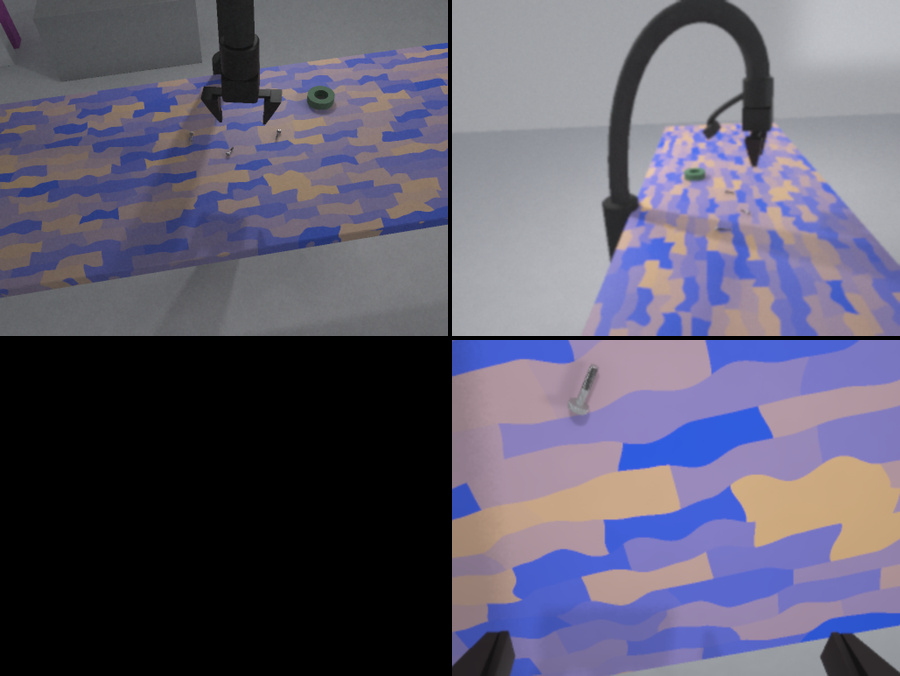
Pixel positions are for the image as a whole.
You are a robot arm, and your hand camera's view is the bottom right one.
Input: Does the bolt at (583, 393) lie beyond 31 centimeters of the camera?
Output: No
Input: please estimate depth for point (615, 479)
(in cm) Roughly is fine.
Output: The camera is 21 centimeters from point (615, 479).
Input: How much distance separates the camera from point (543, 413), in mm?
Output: Approximately 184 millimeters.
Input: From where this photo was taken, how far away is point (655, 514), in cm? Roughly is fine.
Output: The depth is 23 centimeters.
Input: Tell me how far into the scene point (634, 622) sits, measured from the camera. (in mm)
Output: Looks like 287 millimeters.
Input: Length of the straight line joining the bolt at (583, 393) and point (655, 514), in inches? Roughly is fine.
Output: About 3 inches, straight-line.
